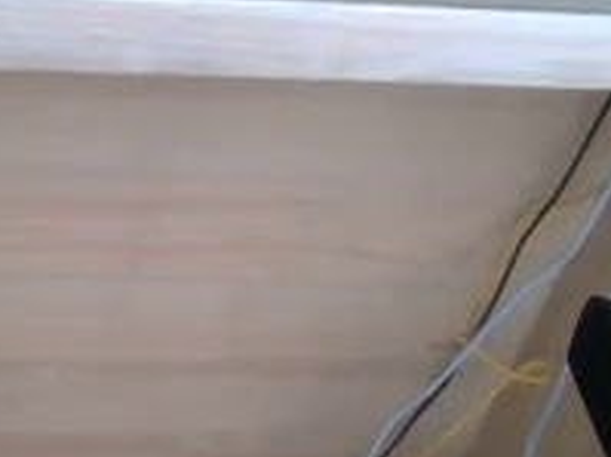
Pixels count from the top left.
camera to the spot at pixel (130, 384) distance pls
Roughly 99.8 cm
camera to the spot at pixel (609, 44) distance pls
Roughly 26.3 cm
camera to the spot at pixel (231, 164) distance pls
Roughly 86.1 cm
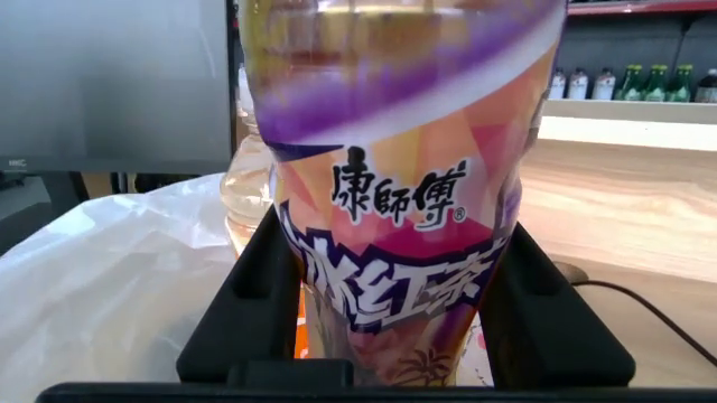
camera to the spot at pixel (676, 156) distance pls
Roughly 33.9 cm
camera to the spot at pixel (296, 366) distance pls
Roughly 6.0 cm
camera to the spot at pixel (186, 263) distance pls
Roughly 22.0 cm
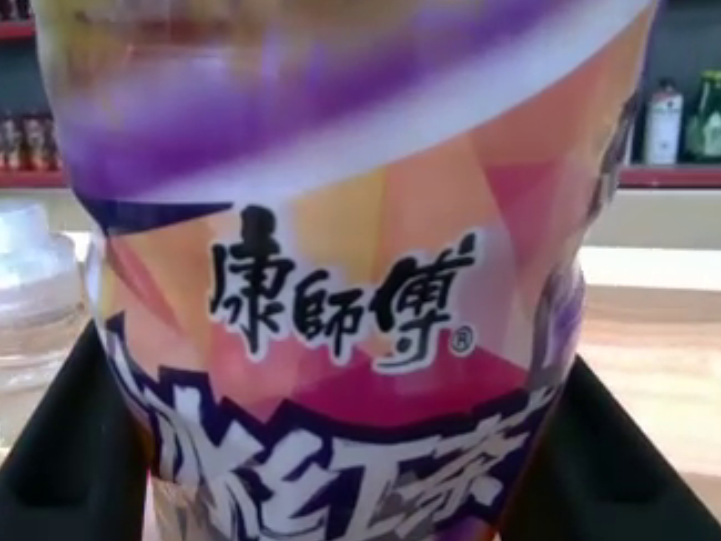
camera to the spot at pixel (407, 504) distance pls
Roughly 8.1 cm
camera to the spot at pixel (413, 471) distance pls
Roughly 7.9 cm
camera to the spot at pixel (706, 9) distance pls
Roughly 170.8 cm
